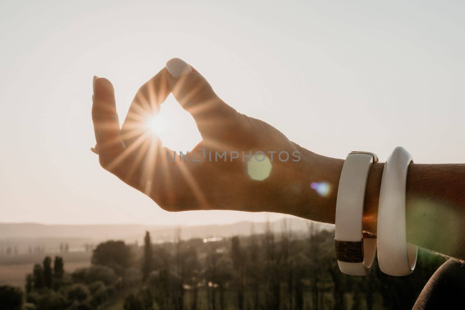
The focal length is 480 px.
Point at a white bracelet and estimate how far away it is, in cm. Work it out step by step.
Position in the image: (394, 217)
Endpoints: (394, 274), (395, 148)
Size in the image = √((395 - 394)² + (274 - 148)²) = 126 px
Actual size ≈ 8.3 cm
Depth = focal length × actual size / size in the image = 480 × 8.3 / 126 = 31.6 cm
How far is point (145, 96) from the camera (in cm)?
42.2
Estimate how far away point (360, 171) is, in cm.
33.9
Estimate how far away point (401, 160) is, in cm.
33.5
